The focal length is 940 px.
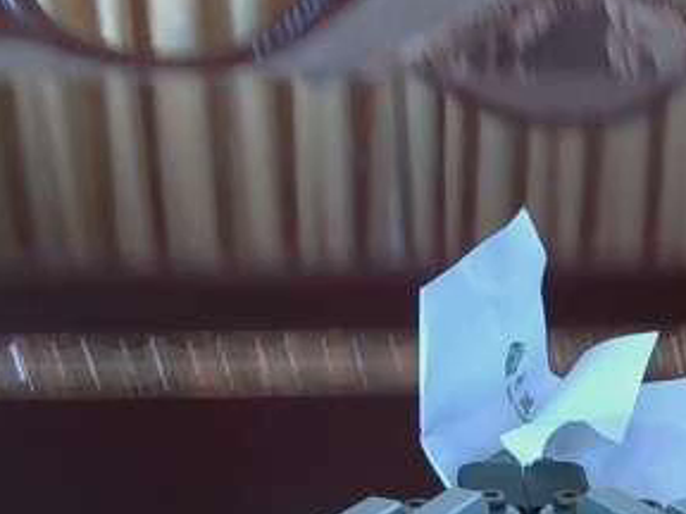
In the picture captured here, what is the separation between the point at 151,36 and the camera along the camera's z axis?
2.413 meters

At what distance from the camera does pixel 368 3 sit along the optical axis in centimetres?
182.0

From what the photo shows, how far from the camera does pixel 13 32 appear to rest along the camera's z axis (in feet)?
6.140

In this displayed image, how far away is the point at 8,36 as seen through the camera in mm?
1866

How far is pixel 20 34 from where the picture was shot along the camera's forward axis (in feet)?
6.145

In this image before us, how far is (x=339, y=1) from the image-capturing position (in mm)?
1842

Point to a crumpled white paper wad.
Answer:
(527, 367)
